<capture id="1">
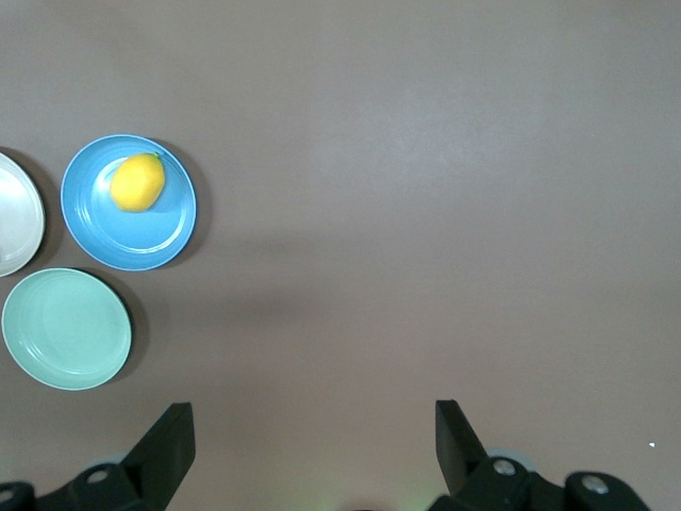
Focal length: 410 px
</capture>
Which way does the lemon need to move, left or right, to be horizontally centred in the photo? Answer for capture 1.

Right.

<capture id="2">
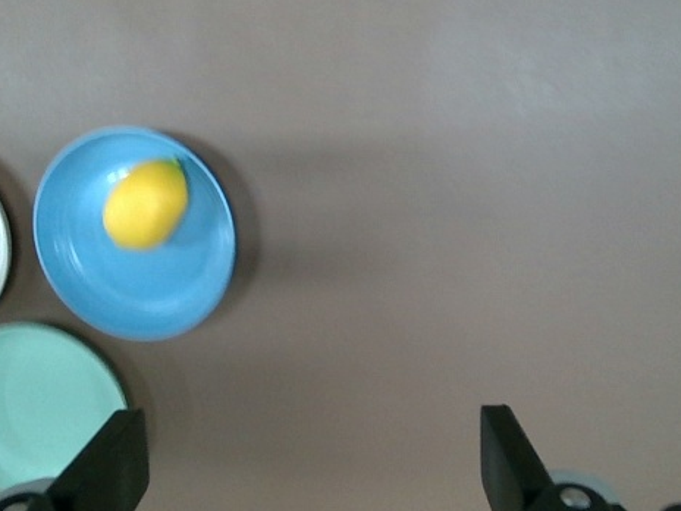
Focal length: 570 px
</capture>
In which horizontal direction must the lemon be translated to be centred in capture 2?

Right.

